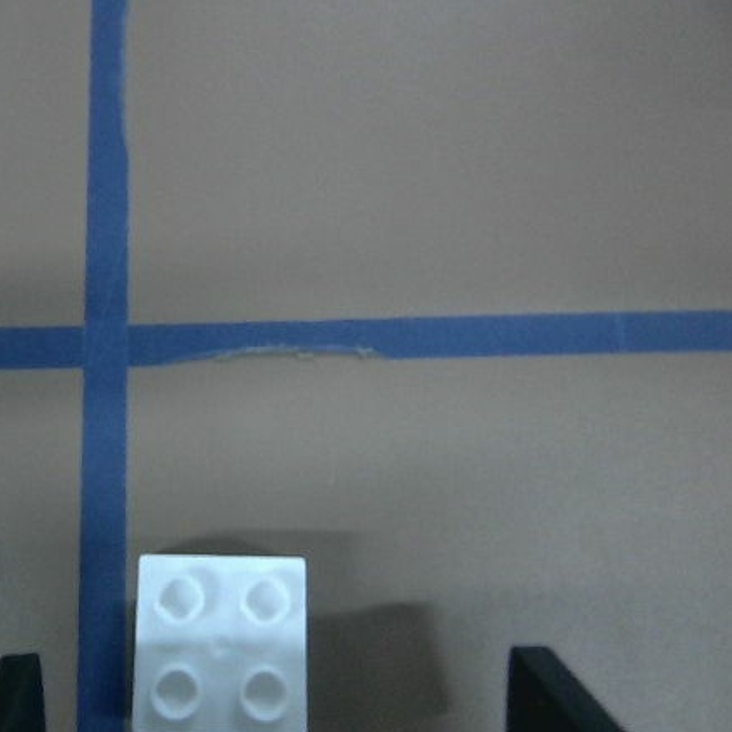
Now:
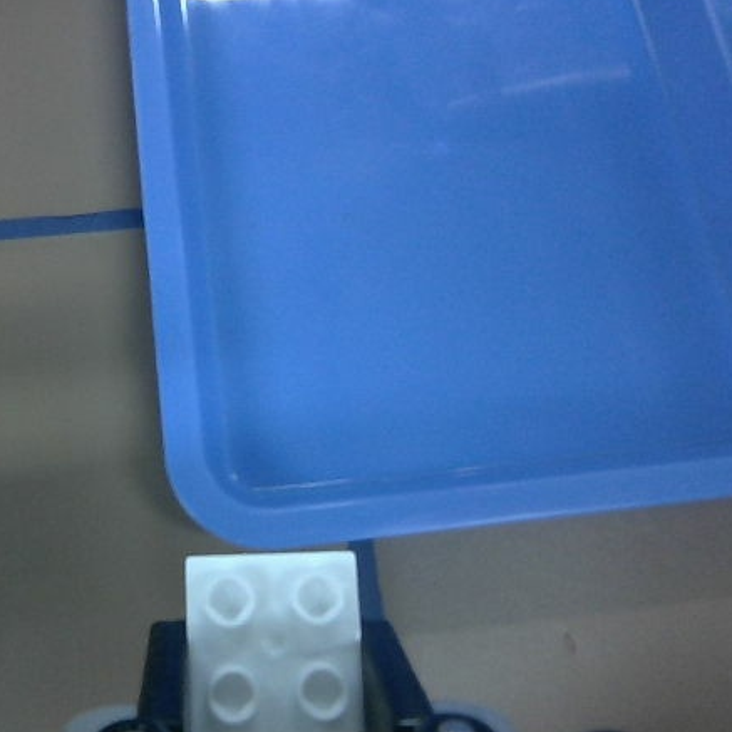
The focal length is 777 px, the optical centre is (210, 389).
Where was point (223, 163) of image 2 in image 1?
out of view
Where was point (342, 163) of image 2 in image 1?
out of view
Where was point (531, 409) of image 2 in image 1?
out of view
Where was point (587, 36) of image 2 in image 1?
out of view
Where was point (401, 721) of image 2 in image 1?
on the gripper
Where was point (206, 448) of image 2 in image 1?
out of view
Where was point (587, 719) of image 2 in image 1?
out of view
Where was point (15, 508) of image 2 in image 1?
out of view
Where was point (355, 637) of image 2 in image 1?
moved
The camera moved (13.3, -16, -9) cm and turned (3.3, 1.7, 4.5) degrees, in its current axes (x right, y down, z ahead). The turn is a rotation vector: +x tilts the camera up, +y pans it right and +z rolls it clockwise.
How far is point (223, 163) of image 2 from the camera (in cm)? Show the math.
Match in image 1: out of view, so can't triangulate
Depth by eye ~ 34.3 cm
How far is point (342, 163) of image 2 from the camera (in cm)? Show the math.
Match in image 1: out of view, so can't triangulate
Depth by eye ~ 34.4 cm
